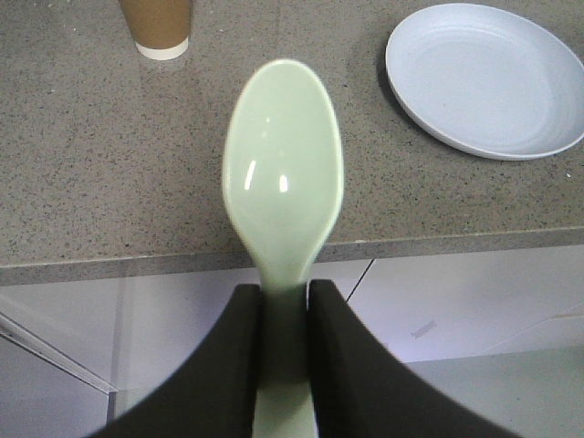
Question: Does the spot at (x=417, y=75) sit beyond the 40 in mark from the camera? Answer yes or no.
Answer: No.

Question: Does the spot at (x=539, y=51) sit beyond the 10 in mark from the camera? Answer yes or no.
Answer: Yes.

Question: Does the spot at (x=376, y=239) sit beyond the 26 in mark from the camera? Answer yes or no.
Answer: No.

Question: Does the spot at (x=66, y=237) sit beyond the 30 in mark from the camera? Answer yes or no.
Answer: No.

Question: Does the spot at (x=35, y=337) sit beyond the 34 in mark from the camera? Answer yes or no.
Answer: No.

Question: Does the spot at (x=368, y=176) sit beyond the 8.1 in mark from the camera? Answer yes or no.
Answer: Yes.

